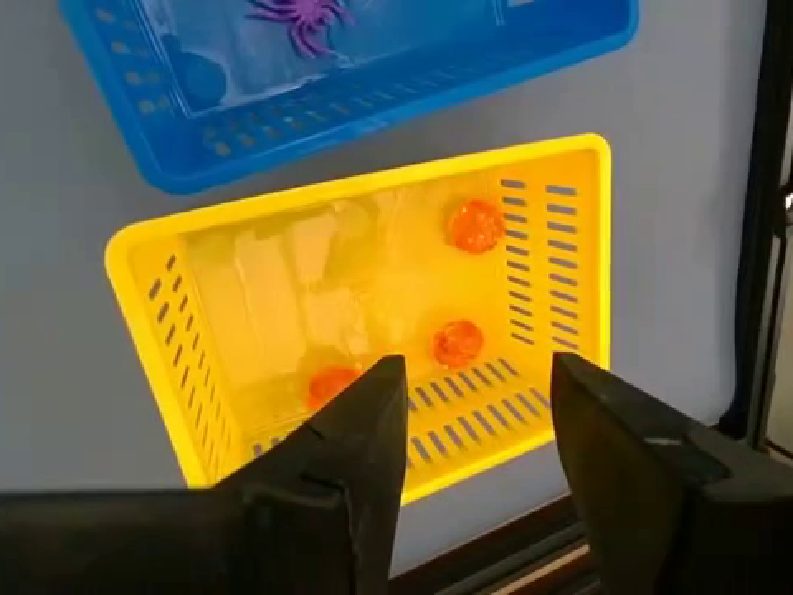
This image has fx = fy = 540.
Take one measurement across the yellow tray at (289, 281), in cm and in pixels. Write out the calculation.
Actual span ≈ 15.4 cm
Opposite edges: (148, 383), (608, 296)
Apparent span = √((608 - 148)² + (383 - 296)²) = 468 px
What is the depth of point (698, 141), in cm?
26.8
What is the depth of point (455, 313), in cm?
23.5
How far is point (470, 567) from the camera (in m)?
0.285
